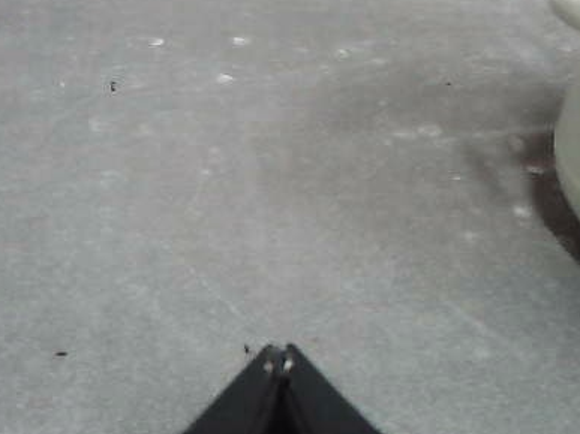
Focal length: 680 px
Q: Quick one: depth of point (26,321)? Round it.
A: around 28 cm
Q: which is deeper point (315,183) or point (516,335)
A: point (315,183)
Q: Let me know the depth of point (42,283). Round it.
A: around 30 cm
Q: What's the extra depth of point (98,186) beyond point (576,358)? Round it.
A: around 9 cm
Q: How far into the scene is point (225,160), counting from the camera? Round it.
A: around 39 cm
